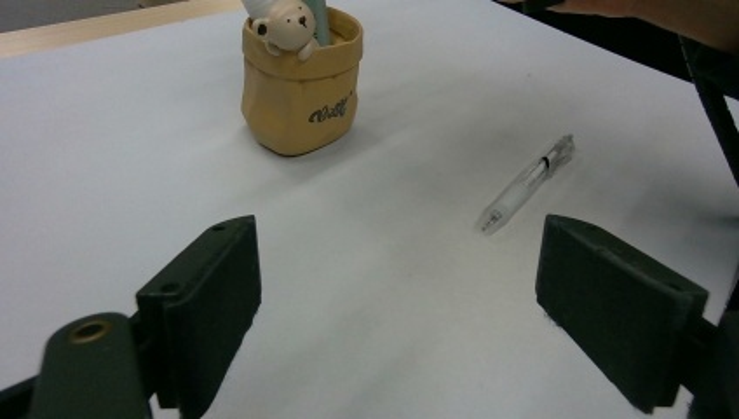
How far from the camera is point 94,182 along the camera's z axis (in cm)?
23.4

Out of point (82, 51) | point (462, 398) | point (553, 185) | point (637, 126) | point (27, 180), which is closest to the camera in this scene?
point (462, 398)

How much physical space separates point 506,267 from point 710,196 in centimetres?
21.5

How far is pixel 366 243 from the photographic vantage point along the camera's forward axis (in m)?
0.230

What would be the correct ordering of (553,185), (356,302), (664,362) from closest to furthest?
1. (664,362)
2. (356,302)
3. (553,185)

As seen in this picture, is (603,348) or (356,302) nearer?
(603,348)

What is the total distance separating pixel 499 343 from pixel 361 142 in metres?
0.173

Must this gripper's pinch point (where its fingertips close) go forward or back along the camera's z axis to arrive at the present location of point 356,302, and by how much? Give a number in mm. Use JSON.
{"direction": "forward", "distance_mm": 90}

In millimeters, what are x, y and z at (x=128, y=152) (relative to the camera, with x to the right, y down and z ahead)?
(-164, -39, 255)

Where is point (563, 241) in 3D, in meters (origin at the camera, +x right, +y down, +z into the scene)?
(0.046, 0.008, 0.089)

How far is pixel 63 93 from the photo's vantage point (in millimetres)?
288

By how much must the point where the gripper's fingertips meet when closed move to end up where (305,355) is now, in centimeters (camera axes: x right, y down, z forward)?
(-4.0, 6.2, 6.8)

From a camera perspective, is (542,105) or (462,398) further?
(542,105)

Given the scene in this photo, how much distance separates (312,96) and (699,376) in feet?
0.734

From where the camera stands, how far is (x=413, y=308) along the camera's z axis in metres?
0.206

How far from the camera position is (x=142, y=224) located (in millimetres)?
219

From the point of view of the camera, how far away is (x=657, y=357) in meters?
0.068

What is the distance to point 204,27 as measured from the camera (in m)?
0.389

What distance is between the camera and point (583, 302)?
0.276 ft

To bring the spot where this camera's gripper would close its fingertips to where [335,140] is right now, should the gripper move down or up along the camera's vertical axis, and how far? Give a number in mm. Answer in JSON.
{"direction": "up", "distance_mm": 60}

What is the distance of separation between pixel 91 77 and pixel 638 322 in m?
0.387

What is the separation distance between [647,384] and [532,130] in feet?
0.997

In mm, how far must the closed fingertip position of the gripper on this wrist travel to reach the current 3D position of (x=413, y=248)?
121

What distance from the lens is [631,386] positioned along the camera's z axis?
0.241 ft

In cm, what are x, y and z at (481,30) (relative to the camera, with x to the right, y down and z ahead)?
(14.3, -22.8, 47.8)

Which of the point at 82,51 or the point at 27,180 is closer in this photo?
the point at 27,180
